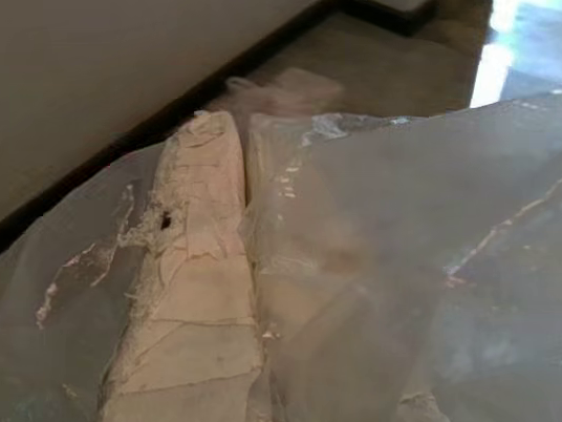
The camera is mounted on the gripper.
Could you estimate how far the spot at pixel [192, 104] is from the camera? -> Relative to the camera, the spot at pixel [192, 104] sits at a depth of 122 centimetres.
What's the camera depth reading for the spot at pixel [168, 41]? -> The depth of the spot at pixel [168, 41] is 115 centimetres.
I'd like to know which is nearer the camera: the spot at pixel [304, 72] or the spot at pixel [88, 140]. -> Between the spot at pixel [88, 140] and the spot at pixel [304, 72], the nearer to the camera turns out to be the spot at pixel [88, 140].
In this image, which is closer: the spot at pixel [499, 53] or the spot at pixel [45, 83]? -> Of the spot at pixel [45, 83] and the spot at pixel [499, 53], the one nearer the lens is the spot at pixel [45, 83].
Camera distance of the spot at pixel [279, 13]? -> The spot at pixel [279, 13] lies at roughly 137 centimetres from the camera.
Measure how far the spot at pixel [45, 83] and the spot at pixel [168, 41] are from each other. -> The Euclidean distance from the spot at pixel [45, 83] to the spot at pixel [168, 41] measures 26 centimetres.
